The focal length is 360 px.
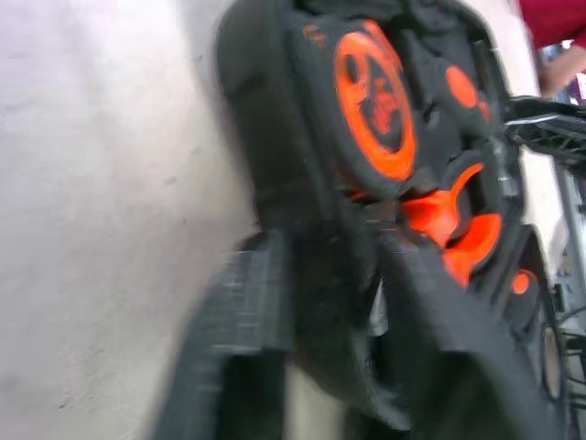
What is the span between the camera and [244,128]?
0.10 meters

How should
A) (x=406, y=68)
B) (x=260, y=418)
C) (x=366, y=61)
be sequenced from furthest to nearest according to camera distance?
(x=406, y=68) > (x=366, y=61) > (x=260, y=418)

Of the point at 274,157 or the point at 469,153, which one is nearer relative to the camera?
the point at 274,157

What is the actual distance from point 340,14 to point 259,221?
0.243ft

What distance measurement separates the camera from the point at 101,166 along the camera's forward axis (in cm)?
8.6

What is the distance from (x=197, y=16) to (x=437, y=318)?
0.11 m

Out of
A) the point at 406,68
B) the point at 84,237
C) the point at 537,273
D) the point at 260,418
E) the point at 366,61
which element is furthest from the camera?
the point at 537,273

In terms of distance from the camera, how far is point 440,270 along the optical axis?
7.2cm

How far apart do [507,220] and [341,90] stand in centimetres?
13.8

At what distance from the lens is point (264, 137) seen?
3.86 inches

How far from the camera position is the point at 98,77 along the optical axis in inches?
3.48

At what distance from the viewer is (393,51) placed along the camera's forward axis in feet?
0.48

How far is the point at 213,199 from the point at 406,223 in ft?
0.24

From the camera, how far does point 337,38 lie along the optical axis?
0.348ft

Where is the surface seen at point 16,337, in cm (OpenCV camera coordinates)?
(-5.3, 2.3, 6.9)

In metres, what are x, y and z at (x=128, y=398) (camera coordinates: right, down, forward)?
(-0.038, 0.041, 0.083)

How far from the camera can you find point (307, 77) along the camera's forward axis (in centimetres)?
9.4

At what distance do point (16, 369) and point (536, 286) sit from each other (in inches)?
10.13

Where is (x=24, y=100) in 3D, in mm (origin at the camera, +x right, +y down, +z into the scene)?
(-57, -26, 76)

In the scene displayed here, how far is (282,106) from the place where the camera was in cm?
9.4

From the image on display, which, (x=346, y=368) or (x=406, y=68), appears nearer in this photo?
(x=346, y=368)

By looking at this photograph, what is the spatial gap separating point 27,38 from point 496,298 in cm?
19.8

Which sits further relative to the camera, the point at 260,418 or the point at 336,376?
the point at 336,376
